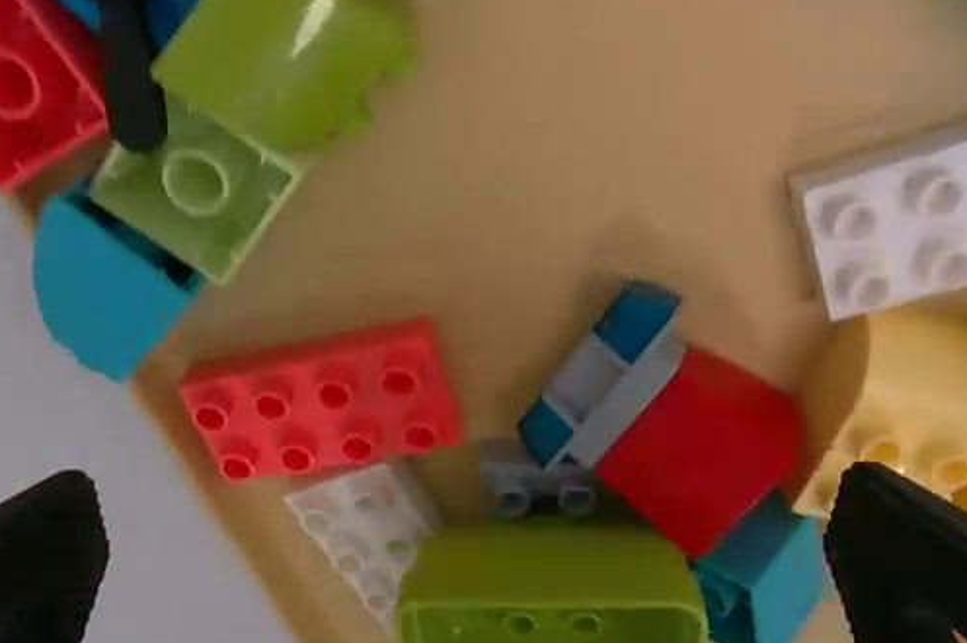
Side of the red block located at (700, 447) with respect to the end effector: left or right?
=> Right.
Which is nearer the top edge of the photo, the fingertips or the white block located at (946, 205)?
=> The white block located at (946, 205).
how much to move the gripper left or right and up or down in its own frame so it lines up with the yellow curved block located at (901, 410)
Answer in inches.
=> Right by 3.7 inches and down by 1.3 inches.
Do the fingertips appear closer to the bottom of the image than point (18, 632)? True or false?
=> False.
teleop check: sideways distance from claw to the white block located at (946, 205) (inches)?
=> Right by 3.8 inches.
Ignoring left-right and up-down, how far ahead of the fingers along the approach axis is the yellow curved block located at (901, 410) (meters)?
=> 0.059 meters.
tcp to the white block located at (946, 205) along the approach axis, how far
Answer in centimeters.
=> 7.1 centimeters.
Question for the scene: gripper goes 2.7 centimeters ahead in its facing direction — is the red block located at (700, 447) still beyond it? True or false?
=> True.
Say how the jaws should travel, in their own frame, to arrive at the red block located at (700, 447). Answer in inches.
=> Right by 2.0 inches, down by 1.6 inches and forward by 2.2 inches.
